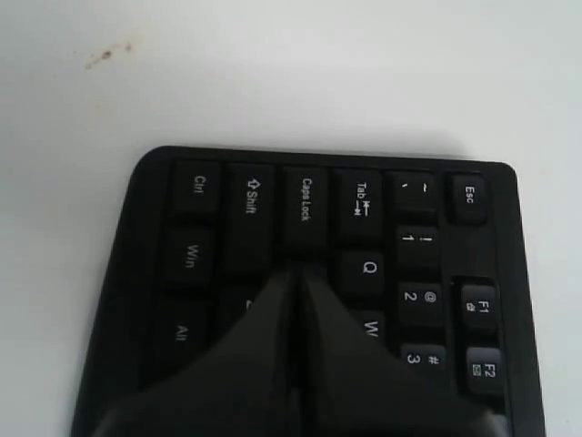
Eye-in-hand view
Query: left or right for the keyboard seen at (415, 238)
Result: Confirmed: right.
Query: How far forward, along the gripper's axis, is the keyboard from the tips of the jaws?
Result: Approximately 0.036 m.
